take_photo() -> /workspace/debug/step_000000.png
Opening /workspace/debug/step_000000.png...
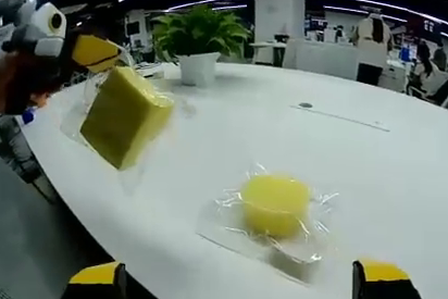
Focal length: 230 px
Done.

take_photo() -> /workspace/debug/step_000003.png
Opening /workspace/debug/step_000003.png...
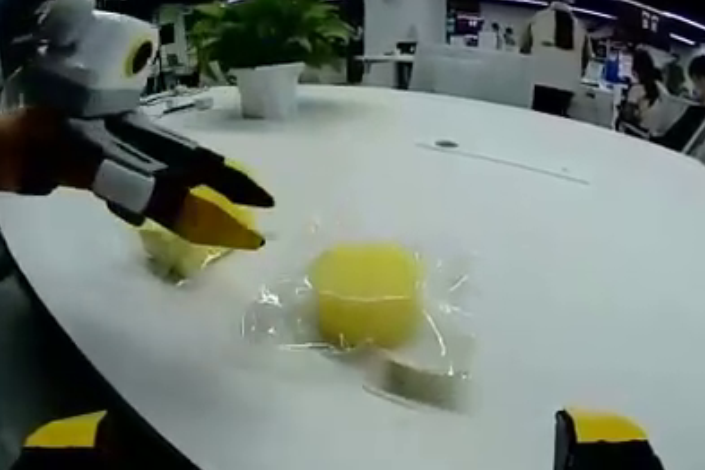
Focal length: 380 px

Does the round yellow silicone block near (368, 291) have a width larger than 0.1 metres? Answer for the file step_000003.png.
no
